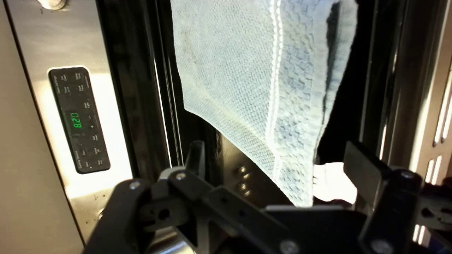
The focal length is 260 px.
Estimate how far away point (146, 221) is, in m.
0.111
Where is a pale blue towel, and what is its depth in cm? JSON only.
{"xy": [240, 73], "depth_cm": 29.6}
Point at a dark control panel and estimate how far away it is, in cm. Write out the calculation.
Position in the image: (83, 106)
Edges: (66, 67), (92, 172)
Span in the image = sqrt((92 - 66)^2 + (172 - 67)^2) = 108 px
Physical span ≈ 24.3 cm
Distance from the camera = focal length * physical span / span in the image = 260 * 24.3 / 108 = 58.5 cm
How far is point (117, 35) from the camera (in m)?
0.581
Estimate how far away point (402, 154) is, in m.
0.211
